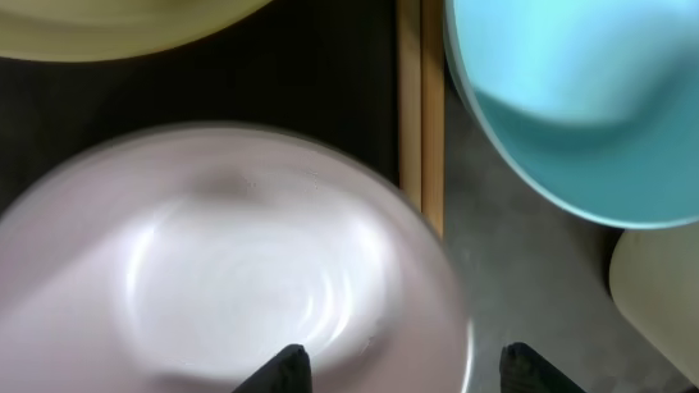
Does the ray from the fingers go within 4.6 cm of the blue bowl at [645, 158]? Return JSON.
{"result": false}
